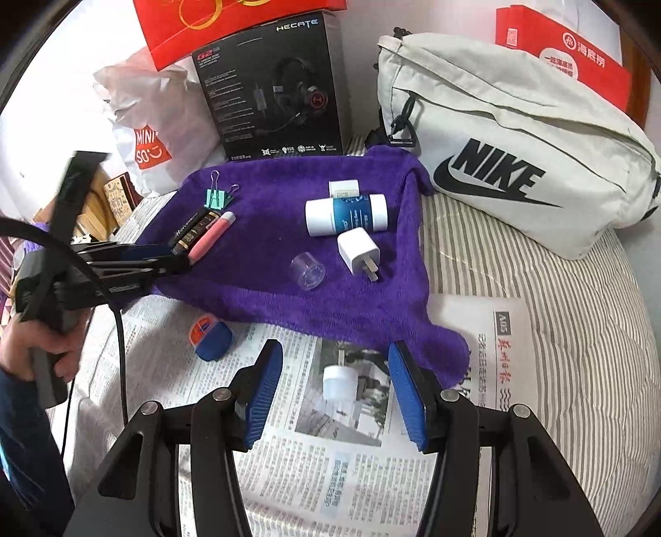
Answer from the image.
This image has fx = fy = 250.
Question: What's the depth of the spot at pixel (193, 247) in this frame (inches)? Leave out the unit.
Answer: 10.6

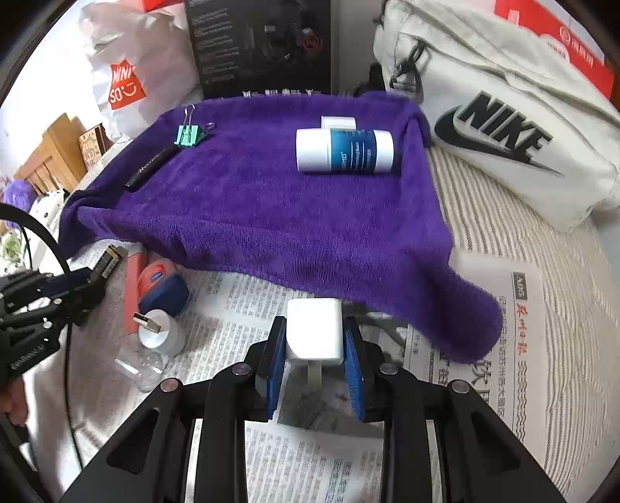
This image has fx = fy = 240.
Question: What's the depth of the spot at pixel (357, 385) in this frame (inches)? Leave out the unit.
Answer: 2.9

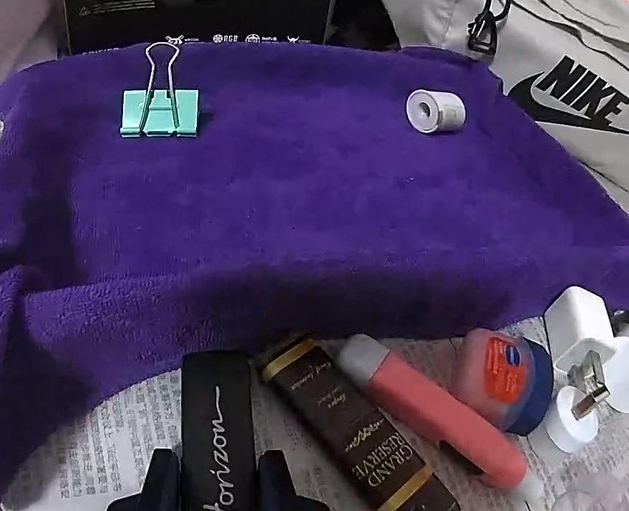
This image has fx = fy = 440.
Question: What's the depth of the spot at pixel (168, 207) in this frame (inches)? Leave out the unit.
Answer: 7.2

